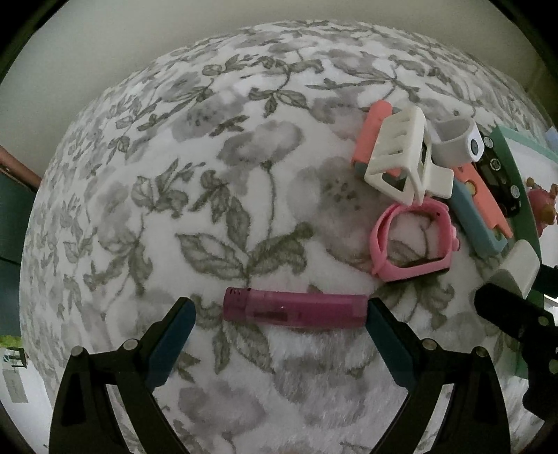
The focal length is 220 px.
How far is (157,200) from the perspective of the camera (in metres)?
0.157

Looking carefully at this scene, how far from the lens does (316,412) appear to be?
9.9 cm

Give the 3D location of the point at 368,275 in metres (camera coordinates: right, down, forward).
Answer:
(0.053, 0.021, 0.118)

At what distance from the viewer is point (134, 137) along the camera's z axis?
0.196 m

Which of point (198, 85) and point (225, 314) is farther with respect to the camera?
point (198, 85)

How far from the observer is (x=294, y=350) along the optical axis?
11.3 cm

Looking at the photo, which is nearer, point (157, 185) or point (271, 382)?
point (271, 382)

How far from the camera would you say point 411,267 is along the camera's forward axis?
0.319 ft

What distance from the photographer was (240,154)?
0.155 metres

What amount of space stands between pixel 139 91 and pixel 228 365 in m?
0.408

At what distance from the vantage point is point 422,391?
0.144 ft

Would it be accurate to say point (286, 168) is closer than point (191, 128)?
Yes

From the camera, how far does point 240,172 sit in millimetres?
150

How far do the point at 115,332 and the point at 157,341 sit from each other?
11.8cm

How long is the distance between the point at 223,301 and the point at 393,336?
0.295ft

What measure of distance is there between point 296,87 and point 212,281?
7.27 inches

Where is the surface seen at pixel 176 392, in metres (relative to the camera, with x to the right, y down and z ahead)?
(-0.074, 0.111, 0.114)

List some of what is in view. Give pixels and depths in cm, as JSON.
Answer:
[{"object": "floral blanket", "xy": [209, 210], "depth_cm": 14.6}, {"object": "magenta lighter", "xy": [295, 310], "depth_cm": 10.7}]
